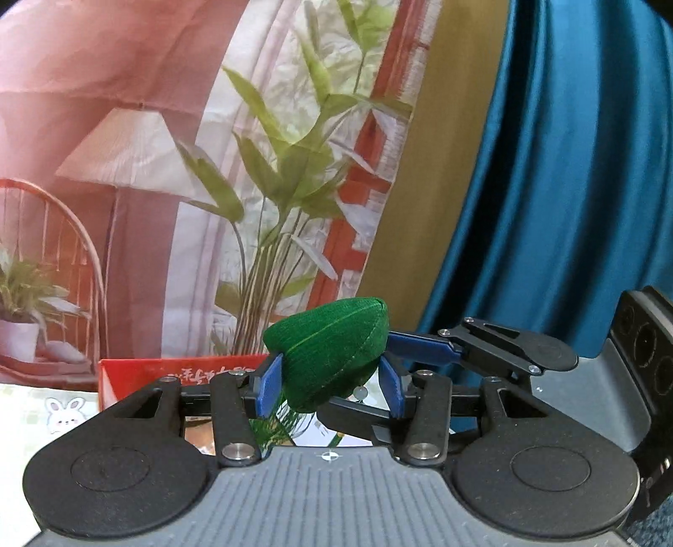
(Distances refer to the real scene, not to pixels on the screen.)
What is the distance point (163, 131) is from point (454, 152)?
63.0 cm

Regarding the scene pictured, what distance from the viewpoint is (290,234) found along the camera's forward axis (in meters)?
0.545

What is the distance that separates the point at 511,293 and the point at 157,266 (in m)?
0.639

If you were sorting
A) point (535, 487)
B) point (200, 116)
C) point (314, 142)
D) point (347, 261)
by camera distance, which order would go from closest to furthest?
point (535, 487)
point (200, 116)
point (314, 142)
point (347, 261)

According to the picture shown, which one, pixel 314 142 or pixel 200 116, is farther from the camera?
pixel 314 142

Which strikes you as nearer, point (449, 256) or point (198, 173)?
point (198, 173)

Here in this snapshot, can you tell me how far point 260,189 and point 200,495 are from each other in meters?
0.492

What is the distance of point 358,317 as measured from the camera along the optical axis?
0.130 m

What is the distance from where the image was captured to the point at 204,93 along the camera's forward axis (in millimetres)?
381

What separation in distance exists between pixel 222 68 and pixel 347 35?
0.228 meters

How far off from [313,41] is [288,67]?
0.067 m

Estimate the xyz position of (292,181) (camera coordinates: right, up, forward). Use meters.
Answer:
(-0.063, 0.167, 0.508)

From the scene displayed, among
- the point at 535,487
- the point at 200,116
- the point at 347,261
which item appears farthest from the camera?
the point at 347,261

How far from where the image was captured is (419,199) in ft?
2.194

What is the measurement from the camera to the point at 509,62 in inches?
23.29

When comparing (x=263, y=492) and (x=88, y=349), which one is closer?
(x=263, y=492)

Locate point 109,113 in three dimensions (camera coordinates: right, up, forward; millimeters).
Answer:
(-321, 244, 322)

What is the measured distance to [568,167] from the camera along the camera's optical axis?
44.6 cm

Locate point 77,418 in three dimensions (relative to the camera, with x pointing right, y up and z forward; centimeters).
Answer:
(-37.0, -20.0, 31.4)

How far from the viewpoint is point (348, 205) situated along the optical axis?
574 mm

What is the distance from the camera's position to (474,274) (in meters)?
0.751

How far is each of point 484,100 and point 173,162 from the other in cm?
75.9

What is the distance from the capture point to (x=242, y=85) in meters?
0.402
